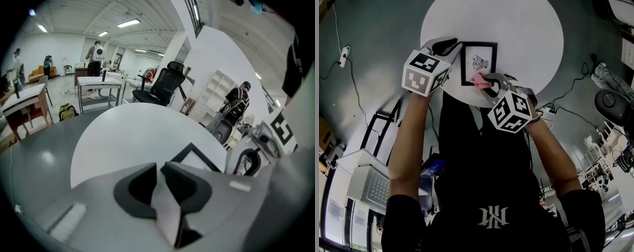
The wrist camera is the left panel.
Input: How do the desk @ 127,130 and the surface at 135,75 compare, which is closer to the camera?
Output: Closer: the desk @ 127,130
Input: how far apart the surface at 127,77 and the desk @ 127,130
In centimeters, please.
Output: My estimate is 444.4cm.
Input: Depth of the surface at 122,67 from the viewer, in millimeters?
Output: 4944mm or so.
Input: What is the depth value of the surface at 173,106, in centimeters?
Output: The surface at 173,106 sits about 164.1cm away.
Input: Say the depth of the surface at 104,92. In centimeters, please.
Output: Maybe 196.8cm.
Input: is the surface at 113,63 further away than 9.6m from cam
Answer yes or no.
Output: no
